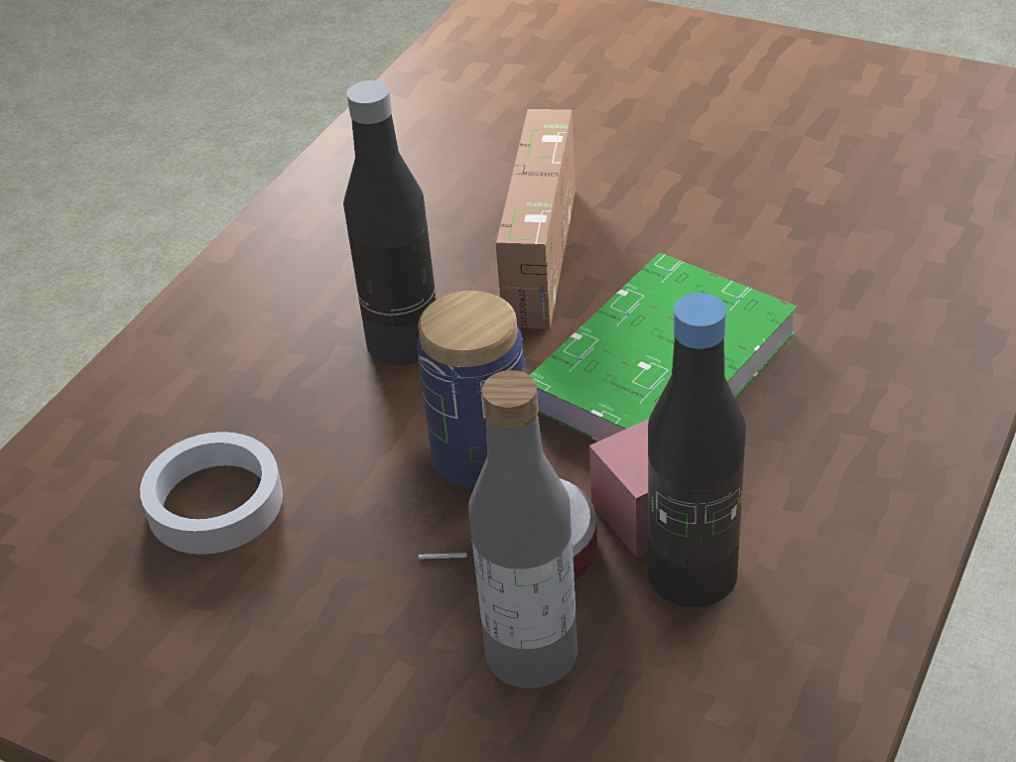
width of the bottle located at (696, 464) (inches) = 2.3
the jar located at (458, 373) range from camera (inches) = 40.7
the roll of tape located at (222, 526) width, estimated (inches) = 3.8
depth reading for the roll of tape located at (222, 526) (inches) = 42.0
